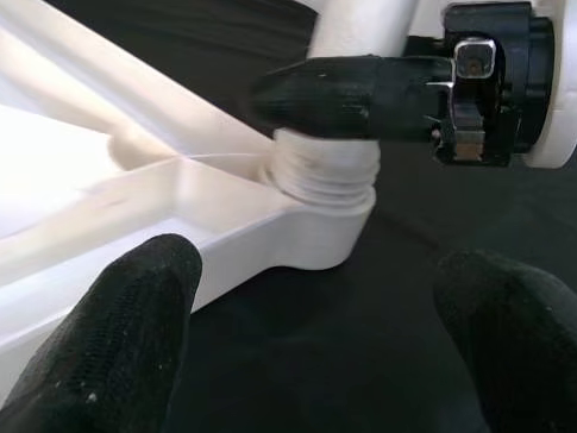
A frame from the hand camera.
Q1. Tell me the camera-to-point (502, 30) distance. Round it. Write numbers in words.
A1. sixteen centimetres

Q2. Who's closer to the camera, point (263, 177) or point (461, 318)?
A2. point (461, 318)

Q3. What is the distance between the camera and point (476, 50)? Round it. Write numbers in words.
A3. sixteen centimetres

